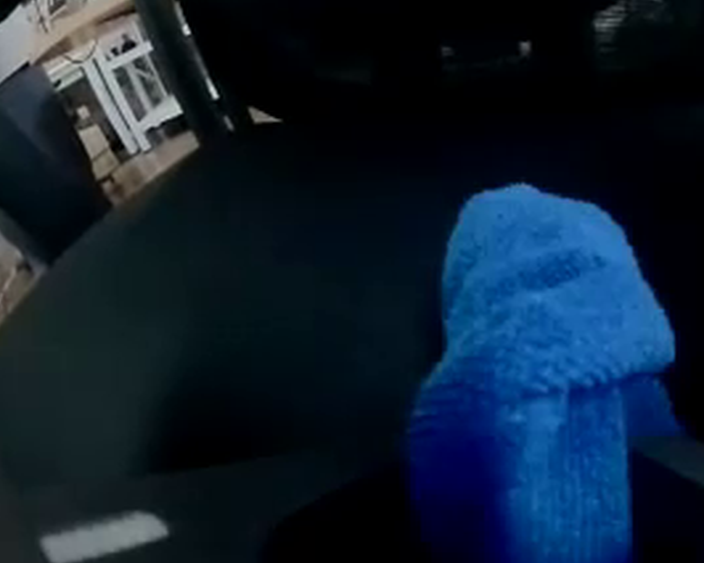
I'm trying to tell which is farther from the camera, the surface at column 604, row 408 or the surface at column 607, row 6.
surface at column 607, row 6

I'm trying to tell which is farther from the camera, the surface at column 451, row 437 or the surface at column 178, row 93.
surface at column 178, row 93

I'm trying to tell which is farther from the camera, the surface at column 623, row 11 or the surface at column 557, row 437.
surface at column 623, row 11

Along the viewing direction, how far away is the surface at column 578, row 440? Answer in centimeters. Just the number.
6.1

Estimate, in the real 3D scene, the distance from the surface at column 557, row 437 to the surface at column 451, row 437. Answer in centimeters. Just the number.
1.9

